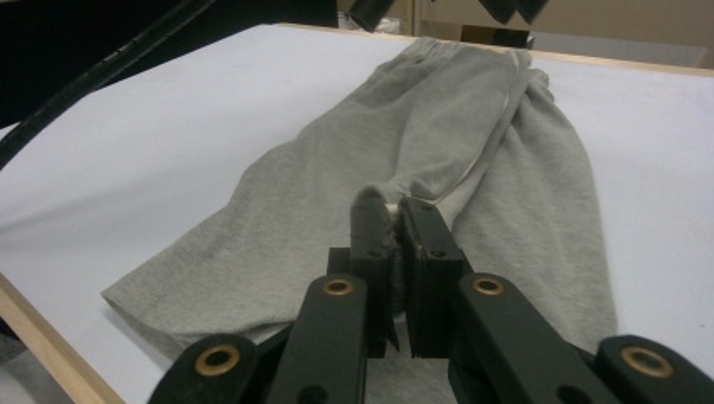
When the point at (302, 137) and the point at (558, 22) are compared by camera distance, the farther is the point at (558, 22).
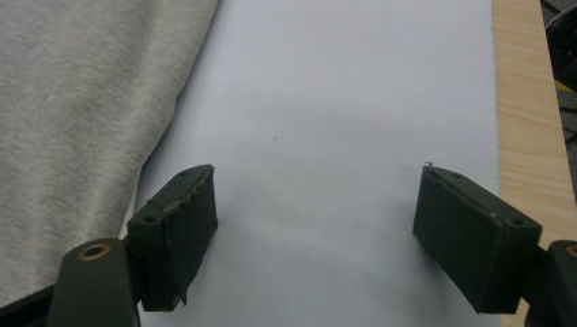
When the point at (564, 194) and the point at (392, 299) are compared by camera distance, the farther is the point at (564, 194).
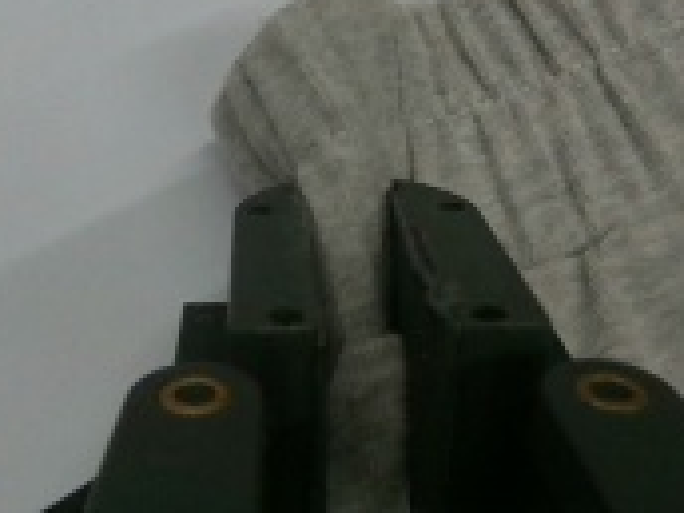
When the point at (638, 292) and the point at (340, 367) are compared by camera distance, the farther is the point at (638, 292).
